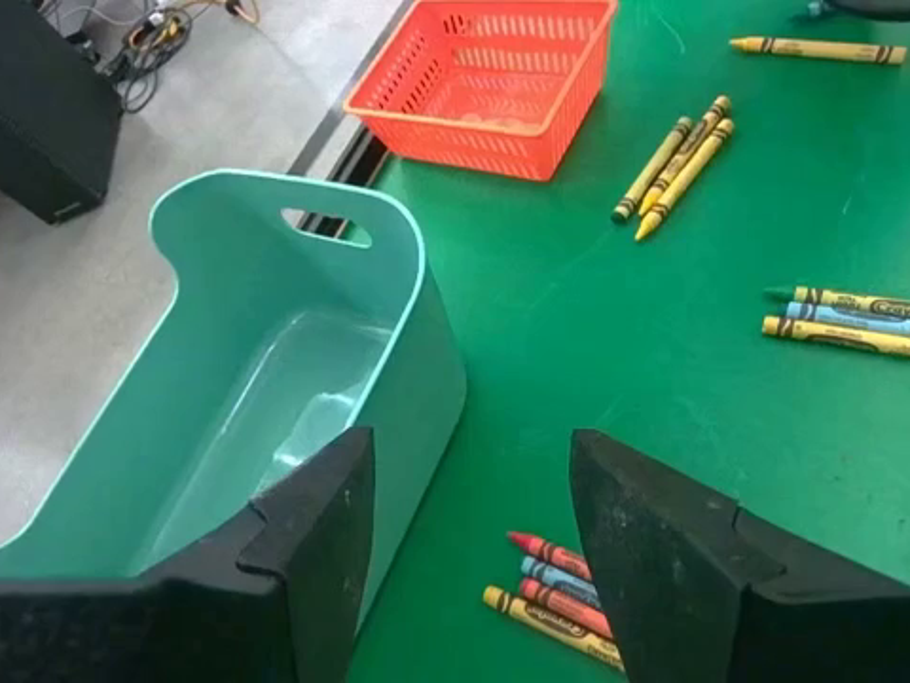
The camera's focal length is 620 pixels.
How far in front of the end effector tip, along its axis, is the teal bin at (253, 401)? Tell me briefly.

Something like 263 mm.

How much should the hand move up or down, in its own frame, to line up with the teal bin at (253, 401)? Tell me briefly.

Move the gripper 112 mm down.

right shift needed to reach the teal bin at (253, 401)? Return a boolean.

false

